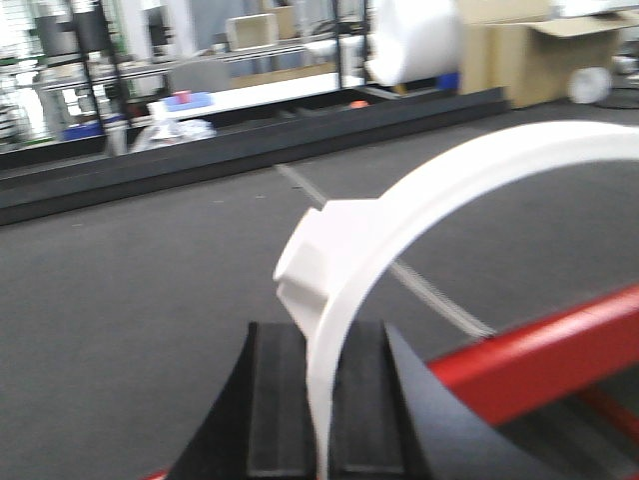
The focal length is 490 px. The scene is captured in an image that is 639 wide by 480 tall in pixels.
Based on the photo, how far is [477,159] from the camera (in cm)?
11.2

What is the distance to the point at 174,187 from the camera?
125.5 centimetres

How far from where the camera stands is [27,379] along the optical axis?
0.631 meters

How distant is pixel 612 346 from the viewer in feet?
2.031

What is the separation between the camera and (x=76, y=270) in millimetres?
898

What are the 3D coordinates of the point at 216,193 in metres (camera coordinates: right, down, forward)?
(-0.250, -0.074, 1.187)

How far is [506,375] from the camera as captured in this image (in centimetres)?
56.8

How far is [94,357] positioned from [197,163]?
68.3cm

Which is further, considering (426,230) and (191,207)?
(191,207)

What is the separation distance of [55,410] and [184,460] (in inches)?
23.67

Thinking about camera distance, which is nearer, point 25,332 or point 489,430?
point 489,430

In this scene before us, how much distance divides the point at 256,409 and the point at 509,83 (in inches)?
64.66

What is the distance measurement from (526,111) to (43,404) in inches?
56.88

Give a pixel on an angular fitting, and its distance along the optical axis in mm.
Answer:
[305,263], 106 mm

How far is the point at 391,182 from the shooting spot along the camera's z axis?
109.7cm

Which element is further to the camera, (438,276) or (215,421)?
(438,276)

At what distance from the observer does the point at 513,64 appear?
4.943 ft

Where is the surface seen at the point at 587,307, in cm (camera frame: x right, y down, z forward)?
(33.7, 10.5, 63.0)
